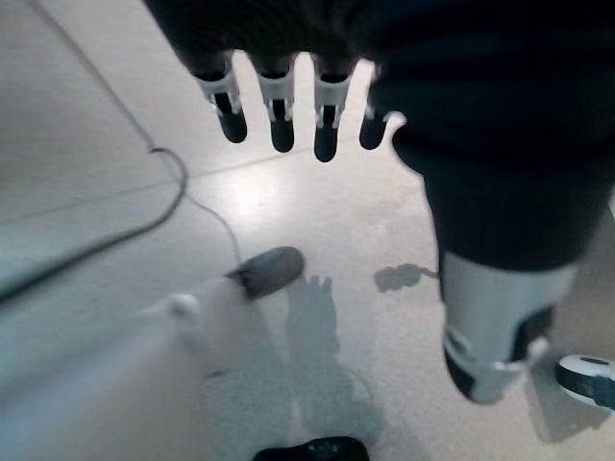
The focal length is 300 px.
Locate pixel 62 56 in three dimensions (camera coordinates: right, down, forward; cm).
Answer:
(-45.2, -34.4, 53.9)

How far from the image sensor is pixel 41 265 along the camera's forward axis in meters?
0.511

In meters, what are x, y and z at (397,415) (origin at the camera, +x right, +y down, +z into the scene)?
(0.147, 0.297, 0.532)

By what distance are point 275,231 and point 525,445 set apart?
1.975 feet

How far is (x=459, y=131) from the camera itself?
92 mm

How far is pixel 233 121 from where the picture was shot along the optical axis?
6.12 inches

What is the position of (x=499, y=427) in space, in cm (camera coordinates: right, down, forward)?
(33.8, 33.0, 54.8)

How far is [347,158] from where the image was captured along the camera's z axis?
1.855 ft

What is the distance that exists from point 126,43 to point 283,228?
17.39 inches

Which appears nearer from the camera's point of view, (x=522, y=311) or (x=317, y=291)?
(x=522, y=311)

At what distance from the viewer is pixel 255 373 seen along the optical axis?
0.516 meters

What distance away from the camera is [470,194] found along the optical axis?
10.3 cm

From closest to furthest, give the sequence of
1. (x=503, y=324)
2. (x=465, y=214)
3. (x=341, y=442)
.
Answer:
1. (x=465, y=214)
2. (x=503, y=324)
3. (x=341, y=442)

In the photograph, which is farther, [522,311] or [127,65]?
[127,65]

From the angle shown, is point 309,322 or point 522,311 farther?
point 309,322

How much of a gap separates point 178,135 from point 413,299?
0.518 meters

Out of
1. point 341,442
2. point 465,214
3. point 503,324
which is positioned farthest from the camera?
point 341,442

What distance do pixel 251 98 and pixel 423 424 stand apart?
665 millimetres

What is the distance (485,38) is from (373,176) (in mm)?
508

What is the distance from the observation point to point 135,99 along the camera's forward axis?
1.773ft

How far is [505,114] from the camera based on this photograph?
8.1cm

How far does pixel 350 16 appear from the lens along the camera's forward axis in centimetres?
8.5

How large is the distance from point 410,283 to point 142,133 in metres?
0.554
